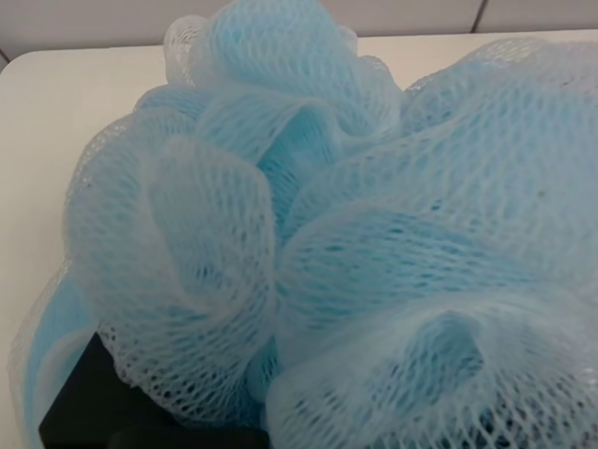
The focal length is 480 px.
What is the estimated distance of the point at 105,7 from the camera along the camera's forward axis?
36.4cm

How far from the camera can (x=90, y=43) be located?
401 mm

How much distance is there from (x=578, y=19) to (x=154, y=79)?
33.2 cm

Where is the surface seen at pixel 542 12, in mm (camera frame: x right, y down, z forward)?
(182, -159, 372)

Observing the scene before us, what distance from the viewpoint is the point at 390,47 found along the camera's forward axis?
38.7 centimetres

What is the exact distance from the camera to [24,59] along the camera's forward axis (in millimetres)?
401

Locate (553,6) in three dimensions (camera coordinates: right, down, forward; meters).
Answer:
(0.187, -0.161, 0.366)

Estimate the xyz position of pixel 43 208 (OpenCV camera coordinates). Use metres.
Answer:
(-0.193, -0.012, 0.342)

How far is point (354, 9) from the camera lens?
368 millimetres

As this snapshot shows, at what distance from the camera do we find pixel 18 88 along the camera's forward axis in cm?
38.8

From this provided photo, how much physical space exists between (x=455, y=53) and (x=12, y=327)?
1.255 feet

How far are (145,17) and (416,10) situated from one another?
21.4cm

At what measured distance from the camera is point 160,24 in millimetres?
382

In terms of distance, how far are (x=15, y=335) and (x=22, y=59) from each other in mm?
249

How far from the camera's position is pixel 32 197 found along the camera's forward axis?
13.61 inches

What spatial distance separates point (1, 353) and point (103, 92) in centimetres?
21.5

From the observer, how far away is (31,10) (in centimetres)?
36.6
